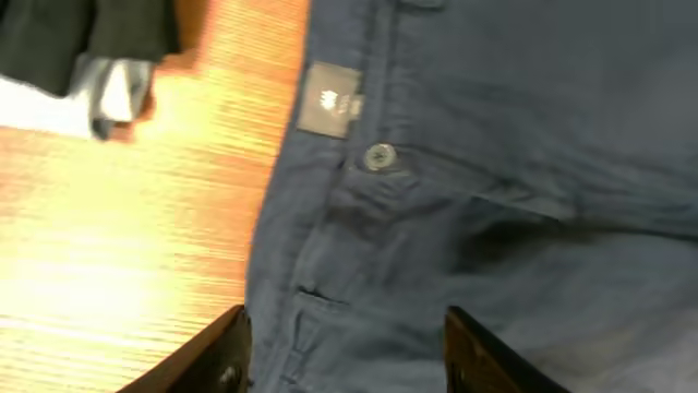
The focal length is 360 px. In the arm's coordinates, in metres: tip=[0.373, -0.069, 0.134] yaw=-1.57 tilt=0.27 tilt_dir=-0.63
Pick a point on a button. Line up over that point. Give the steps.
Button: pixel (382, 156)
Where the gripper would land: (313, 196)
Offset right in the image ≈ 0.045 m
Offset up in the image ≈ 0.025 m
Image right, in the arm's axes = (cos(yaw), sin(yaw)) = (cos(-1.57), sin(-1.57)) = (0.001, -1.000)
Image up, in the arm's axes = (-sin(yaw), cos(yaw)) = (1.000, 0.001)
Move = offset right × image right + offset up × image up = 0.045 × (0.001, -1.000) + 0.025 × (1.000, 0.001) = (0.025, -0.045) m
Goal = tip + move = (0.373, -0.069) + (0.025, -0.045) = (0.398, -0.114) m
Distance to move = √(0.025² + (-0.045)²) = 0.051 m
Lined up before moving (within 0.02 m)? 0.051 ≥ 0.02, so no
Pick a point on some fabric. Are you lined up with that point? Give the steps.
Fabric: pixel (110, 86)
Where the gripper would land: (313, 196)
Offset right in the image ≈ -0.107 m
Offset up in the image ≈ 0.067 m
Image right, in the arm's axes = (cos(yaw), sin(yaw)) = (cos(-1.57), sin(-1.57)) = (0.001, -1.000)
Image up, in the arm's axes = (-sin(yaw), cos(yaw)) = (1.000, 0.001)
Move = offset right × image right + offset up × image up = -0.107 × (0.001, -1.000) + 0.067 × (1.000, 0.001) = (0.067, 0.107) m
Goal = tip + move = (0.373, -0.069) + (0.067, 0.107) = (0.440, 0.038) m
Distance to move = √(0.067² + 0.107²) = 0.126 m
Lined up (within 0.02 m)? 0.126 ≥ 0.02, so no
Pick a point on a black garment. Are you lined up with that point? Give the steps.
Black garment: pixel (117, 28)
Where the gripper would land: (313, 196)
Offset right in the image ≈ -0.093 m
Offset up in the image ≈ 0.092 m
Image right, in the arm's axes = (cos(yaw), sin(yaw)) = (cos(-1.57), sin(-1.57)) = (0.001, -1.000)
Image up, in the arm's axes = (-sin(yaw), cos(yaw)) = (1.000, 0.001)
Move = offset right × image right + offset up × image up = -0.093 × (0.001, -1.000) + 0.092 × (1.000, 0.001) = (0.092, 0.093) m
Goal = tip + move = (0.373, -0.069) + (0.092, 0.093) = (0.465, 0.024) m
Distance to move = √(0.092² + 0.093²) = 0.131 m
Lined up (within 0.02 m)? 0.131 ≥ 0.02, so no
